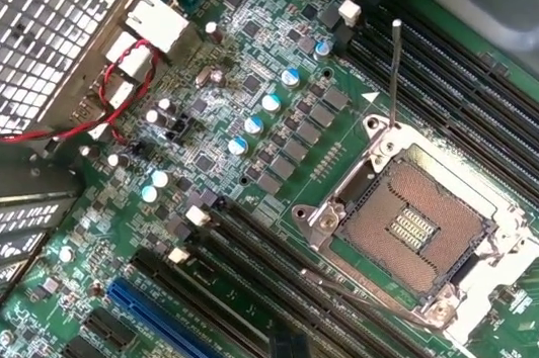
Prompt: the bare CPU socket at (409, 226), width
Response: 0.058 m

